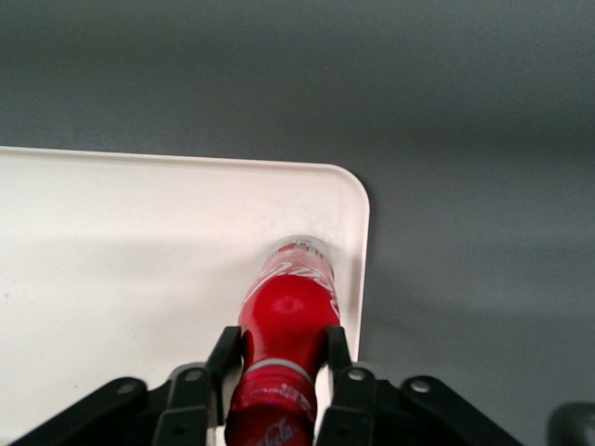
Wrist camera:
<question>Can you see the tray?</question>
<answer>yes</answer>
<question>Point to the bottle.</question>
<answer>(290, 308)</answer>
